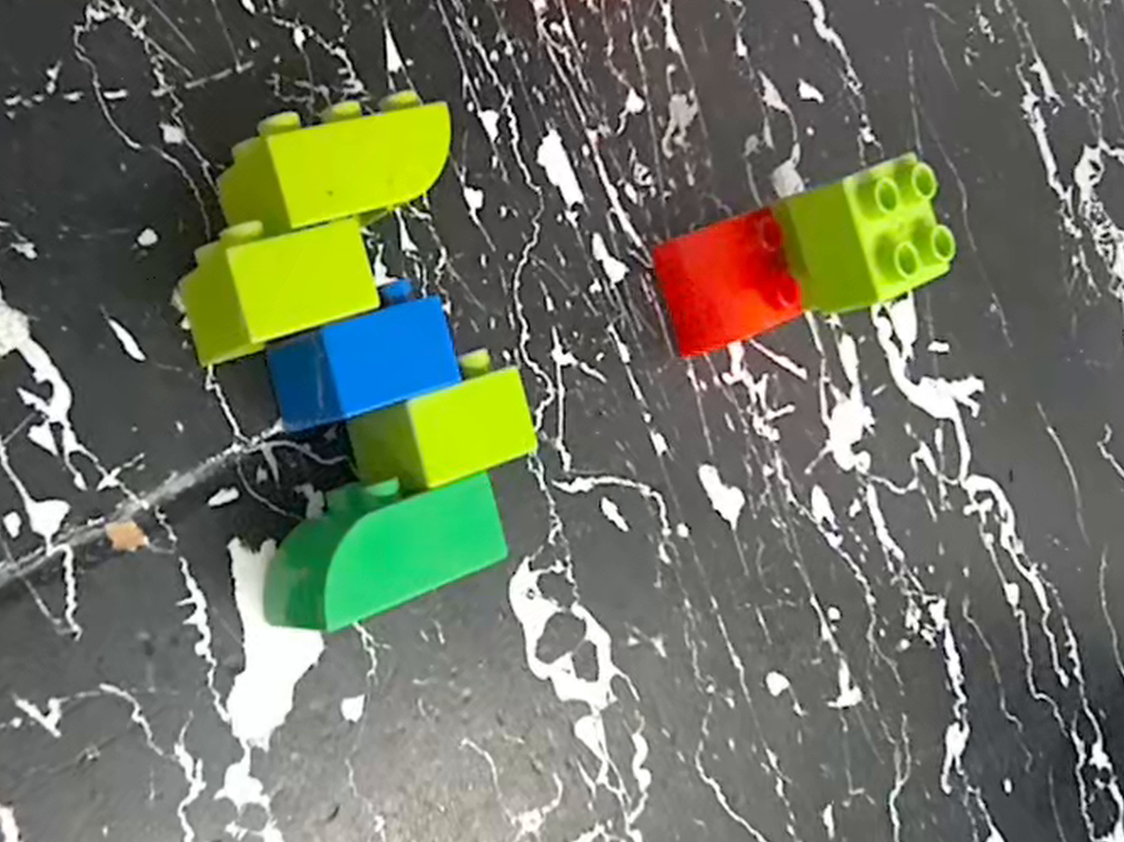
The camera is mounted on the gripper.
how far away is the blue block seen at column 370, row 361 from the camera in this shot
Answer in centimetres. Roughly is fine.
24 cm

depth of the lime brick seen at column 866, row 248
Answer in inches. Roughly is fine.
11 in

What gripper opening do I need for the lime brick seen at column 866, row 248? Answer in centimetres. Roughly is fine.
4 cm

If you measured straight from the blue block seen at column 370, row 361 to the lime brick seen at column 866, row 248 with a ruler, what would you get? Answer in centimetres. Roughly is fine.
13 cm

